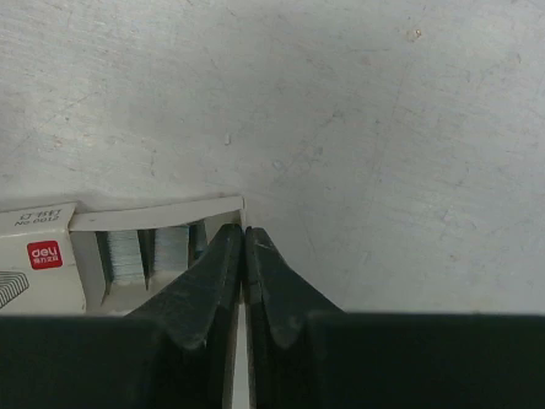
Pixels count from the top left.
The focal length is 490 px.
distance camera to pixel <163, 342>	3.9 cm.
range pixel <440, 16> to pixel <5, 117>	12.9 cm.
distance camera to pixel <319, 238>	15.9 cm.
